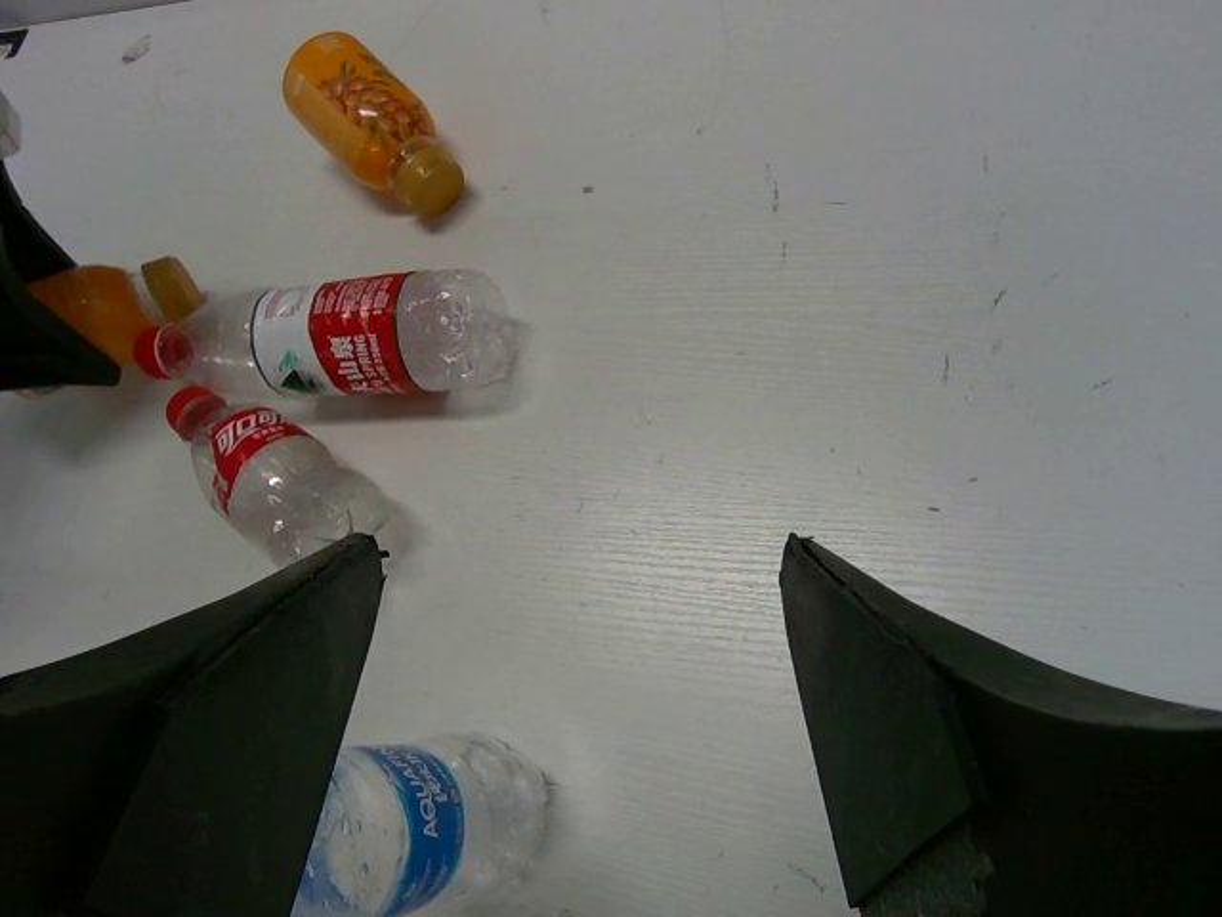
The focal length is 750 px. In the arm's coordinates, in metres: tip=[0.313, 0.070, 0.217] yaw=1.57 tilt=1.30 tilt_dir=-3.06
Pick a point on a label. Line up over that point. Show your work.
Label: pixel (325, 339)
Going straight down, the gripper lands at: (725, 680)
Offset right in the picture ≈ -0.188 m
Offset up in the picture ≈ 0.169 m
Picture right, in the arm's axes = (cos(yaw), sin(yaw)) = (cos(1.57), sin(1.57)) = (0.001, 1.000)
Picture up, in the arm's axes = (-sin(yaw), cos(yaw)) = (-1.000, 0.001)
Move = offset right · picture right + offset up · picture up = -0.188 · (0.001, 1.000) + 0.169 · (-1.000, 0.001) = (-0.169, -0.188) m
Goal = tip + move = (0.313, 0.070) + (-0.169, -0.188) = (0.144, -0.118) m
Distance to move = √((-0.169)² + (-0.188)²) = 0.253 m
Lined up already (within 0.02 m)? 0.253 ≥ 0.02, so no
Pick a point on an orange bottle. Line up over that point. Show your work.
Orange bottle: pixel (107, 304)
Going straight down, the gripper lands at: (725, 680)
Offset right in the picture ≈ -0.349 m
Offset up in the picture ≈ 0.221 m
Picture right, in the arm's axes = (cos(yaw), sin(yaw)) = (cos(1.57), sin(1.57)) = (0.001, 1.000)
Picture up, in the arm's axes = (-sin(yaw), cos(yaw)) = (-1.000, 0.001)
Move = offset right · picture right + offset up · picture up = -0.349 · (0.001, 1.000) + 0.221 · (-1.000, 0.001) = (-0.221, -0.349) m
Goal = tip + move = (0.313, 0.070) + (-0.221, -0.349) = (0.092, -0.279) m
Distance to move = √((-0.221)² + (-0.349)²) = 0.413 m
Lined up already (within 0.02 m)? 0.413 ≥ 0.02, so no
